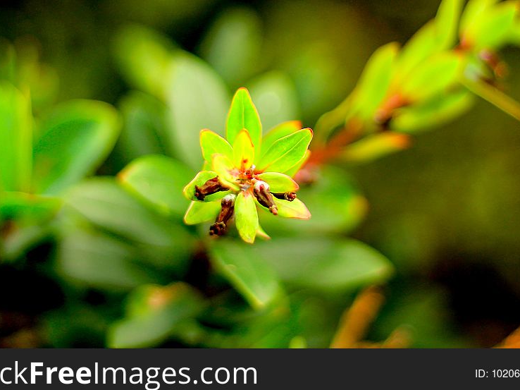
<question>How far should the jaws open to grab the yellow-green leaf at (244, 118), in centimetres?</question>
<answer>0.9 cm</answer>
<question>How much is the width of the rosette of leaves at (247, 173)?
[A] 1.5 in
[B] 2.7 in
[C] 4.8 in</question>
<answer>[A]</answer>
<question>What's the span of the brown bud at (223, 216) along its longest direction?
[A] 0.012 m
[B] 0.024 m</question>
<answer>[A]</answer>
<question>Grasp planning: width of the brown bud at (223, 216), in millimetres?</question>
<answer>3 mm</answer>
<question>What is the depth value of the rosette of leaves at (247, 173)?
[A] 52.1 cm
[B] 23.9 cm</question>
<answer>[B]</answer>
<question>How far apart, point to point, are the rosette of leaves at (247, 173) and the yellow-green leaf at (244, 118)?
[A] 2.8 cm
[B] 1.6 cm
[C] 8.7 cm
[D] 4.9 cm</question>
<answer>[B]</answer>
